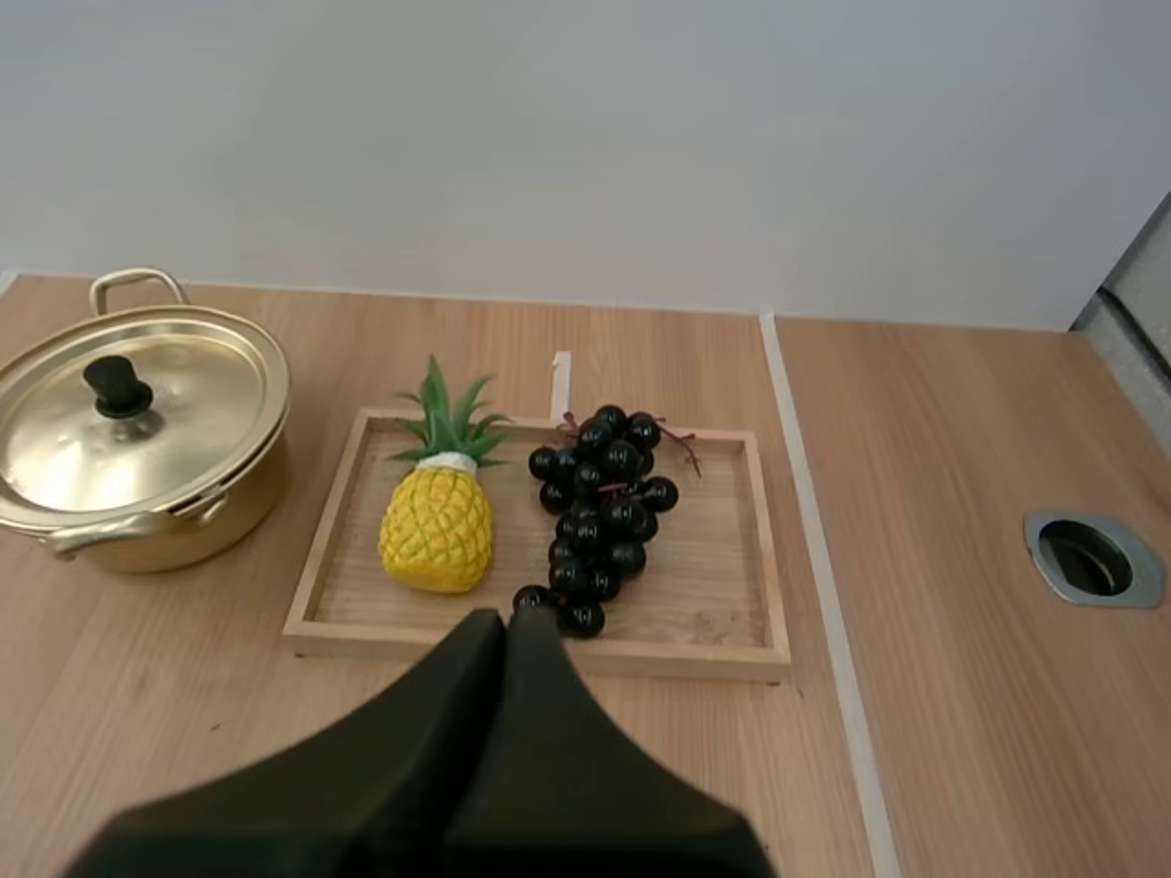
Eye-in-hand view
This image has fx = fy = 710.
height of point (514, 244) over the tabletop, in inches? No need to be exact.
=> 2 in
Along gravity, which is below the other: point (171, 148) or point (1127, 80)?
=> point (171, 148)
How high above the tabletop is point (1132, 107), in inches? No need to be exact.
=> 7 in
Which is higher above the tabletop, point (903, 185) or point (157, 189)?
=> point (903, 185)
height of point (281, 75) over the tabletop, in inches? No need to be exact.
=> 7 in
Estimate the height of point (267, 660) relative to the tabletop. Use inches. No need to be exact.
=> 0 in
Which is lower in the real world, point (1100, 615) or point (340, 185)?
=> point (1100, 615)
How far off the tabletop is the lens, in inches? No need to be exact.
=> 14 in
